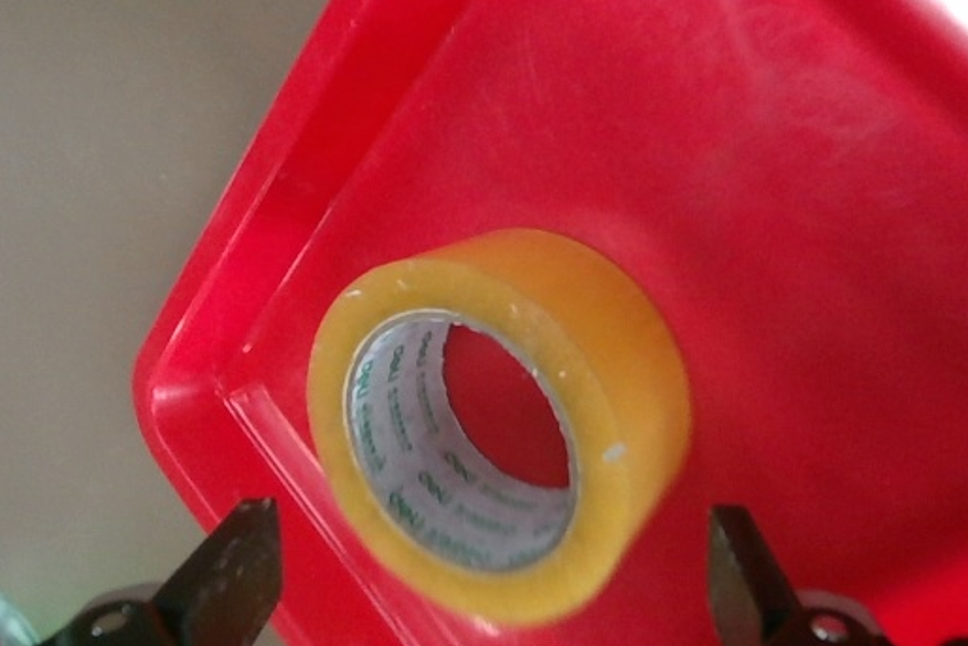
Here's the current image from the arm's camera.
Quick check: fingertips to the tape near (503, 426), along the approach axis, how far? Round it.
4 in.

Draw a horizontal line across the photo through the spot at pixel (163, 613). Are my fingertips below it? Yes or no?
No.

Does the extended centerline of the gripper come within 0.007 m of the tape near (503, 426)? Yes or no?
No.

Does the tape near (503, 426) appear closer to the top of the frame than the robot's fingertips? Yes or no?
Yes.

